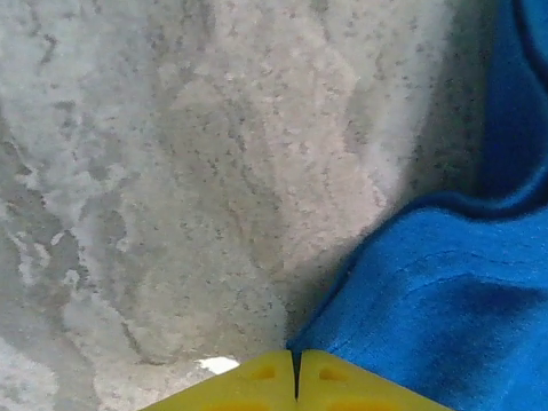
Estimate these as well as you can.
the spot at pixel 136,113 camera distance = 7.0 centimeters
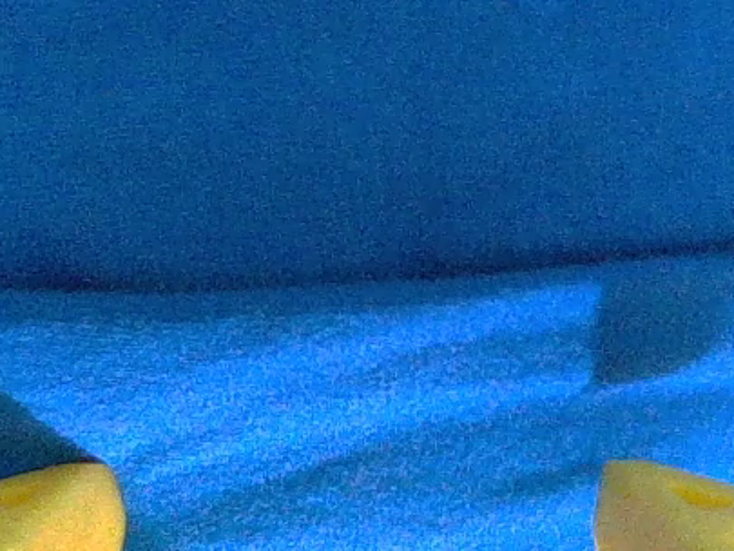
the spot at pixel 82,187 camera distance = 7.1 centimeters
